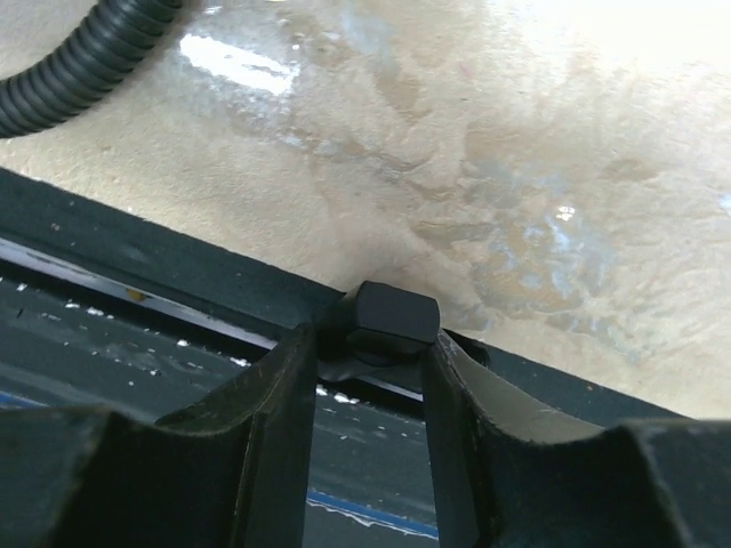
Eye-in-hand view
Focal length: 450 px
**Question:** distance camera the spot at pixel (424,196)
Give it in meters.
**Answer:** 0.128m.

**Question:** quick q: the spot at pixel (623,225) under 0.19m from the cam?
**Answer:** Yes.

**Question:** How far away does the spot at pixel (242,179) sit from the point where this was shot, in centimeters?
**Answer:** 13.0cm.

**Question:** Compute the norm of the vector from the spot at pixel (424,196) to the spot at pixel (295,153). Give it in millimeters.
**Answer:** 38mm.

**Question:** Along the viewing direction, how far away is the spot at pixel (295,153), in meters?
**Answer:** 0.124m.

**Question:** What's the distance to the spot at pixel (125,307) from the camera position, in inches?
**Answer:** 6.3in.

